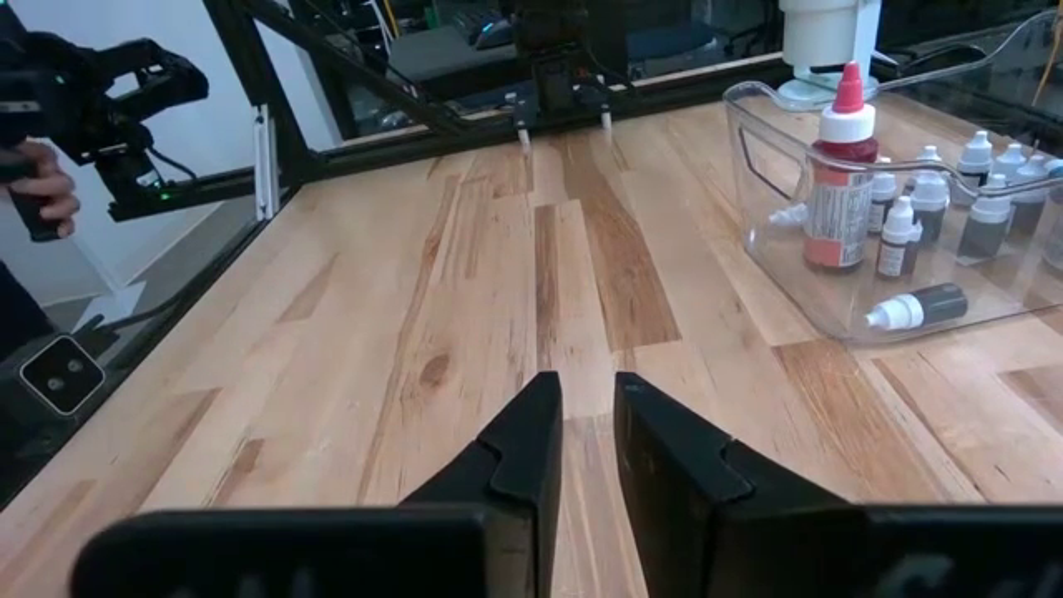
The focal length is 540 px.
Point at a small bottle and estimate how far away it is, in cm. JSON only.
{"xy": [899, 226], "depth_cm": 30.6}
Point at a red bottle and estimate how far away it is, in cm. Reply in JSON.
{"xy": [839, 201], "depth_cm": 28.3}
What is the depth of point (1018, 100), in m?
0.48
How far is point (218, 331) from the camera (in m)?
0.44
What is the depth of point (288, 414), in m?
0.33
